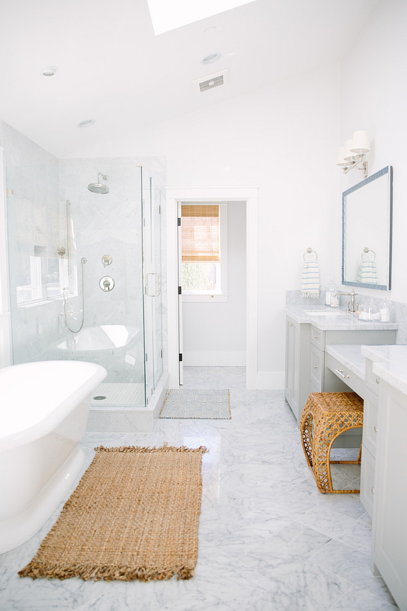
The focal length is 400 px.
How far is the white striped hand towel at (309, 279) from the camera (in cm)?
378.3
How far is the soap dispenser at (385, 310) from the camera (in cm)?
268.4
